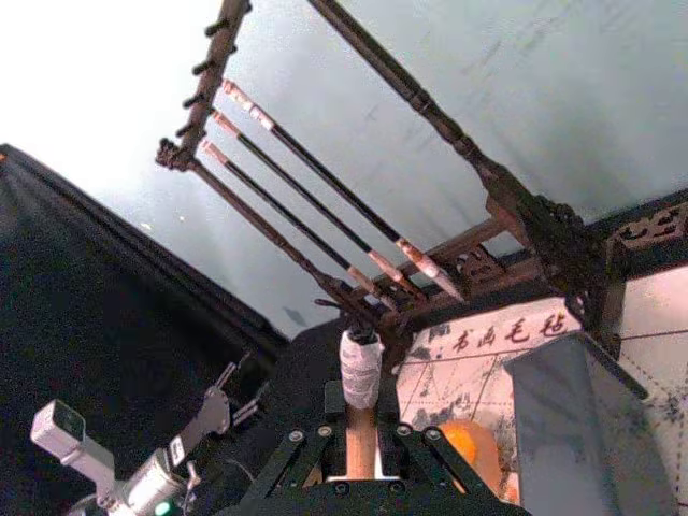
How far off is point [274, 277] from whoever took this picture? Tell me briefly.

Looks like 859 mm.

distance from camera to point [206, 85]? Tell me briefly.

Point [206, 85] sits about 340 mm away.

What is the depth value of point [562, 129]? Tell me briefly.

Estimated at 344 mm.

